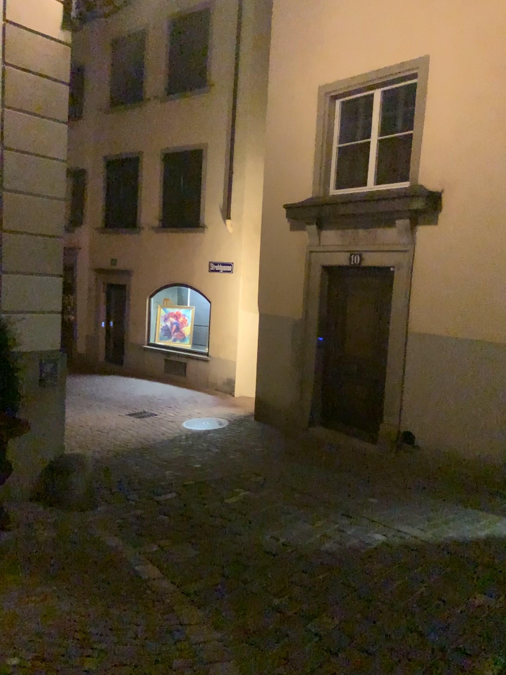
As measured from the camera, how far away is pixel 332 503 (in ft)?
16.4

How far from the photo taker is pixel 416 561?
152 inches

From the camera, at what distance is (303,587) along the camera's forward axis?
345 centimetres

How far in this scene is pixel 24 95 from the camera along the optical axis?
444 cm

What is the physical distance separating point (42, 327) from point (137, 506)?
5.58 ft

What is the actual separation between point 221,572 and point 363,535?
4.09ft

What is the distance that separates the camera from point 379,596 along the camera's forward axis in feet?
11.1

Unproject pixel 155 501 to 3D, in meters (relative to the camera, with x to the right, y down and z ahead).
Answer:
(-0.84, 1.49, 4.88)

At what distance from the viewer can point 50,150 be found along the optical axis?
15.0ft

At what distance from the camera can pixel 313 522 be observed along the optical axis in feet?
14.9

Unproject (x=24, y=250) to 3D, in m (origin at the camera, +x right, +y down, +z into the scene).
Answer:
(-1.82, -0.64, 4.48)

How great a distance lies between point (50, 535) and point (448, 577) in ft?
8.93

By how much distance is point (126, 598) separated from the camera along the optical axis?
126 inches

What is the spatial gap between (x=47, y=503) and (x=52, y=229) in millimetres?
2257

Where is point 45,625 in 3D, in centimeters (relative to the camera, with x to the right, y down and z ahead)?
(-104, 147, 281)

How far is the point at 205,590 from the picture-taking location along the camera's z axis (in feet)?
11.1
